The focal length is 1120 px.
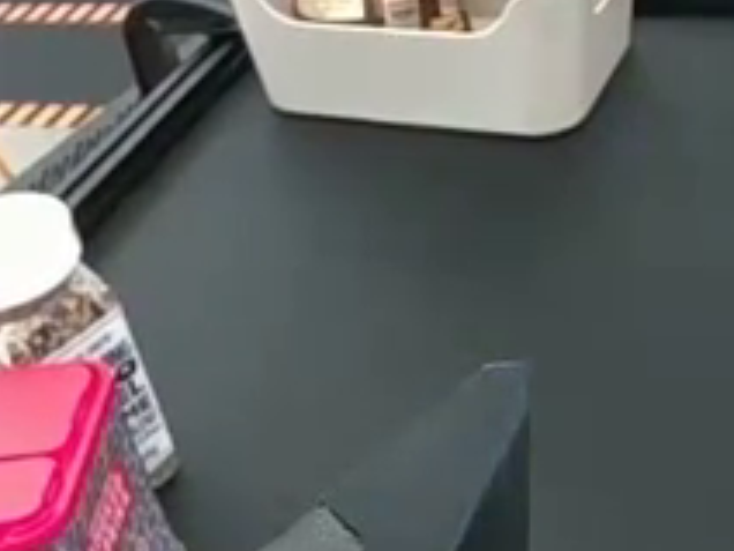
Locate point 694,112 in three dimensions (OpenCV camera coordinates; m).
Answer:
(0.163, -0.081, 0.538)

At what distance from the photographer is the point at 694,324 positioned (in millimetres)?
416

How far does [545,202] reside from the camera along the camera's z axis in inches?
19.68

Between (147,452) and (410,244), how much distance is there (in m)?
0.157

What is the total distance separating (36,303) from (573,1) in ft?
0.929

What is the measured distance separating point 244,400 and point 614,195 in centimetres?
18.7

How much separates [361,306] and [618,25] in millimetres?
222

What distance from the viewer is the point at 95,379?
327 mm

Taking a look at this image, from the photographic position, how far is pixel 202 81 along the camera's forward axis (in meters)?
0.625

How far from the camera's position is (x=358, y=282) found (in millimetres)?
477

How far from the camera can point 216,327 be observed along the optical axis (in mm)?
470

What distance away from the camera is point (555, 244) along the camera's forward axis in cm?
47.4

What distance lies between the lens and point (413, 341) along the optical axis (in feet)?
1.445

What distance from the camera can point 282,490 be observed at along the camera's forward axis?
391 mm

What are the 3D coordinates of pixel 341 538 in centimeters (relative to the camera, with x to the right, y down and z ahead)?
(-0.1, 1.7, 7.2)

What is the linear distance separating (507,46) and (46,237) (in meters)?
0.246

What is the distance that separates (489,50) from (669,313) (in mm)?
163

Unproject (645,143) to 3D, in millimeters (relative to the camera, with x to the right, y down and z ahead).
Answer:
(135, -63, 526)
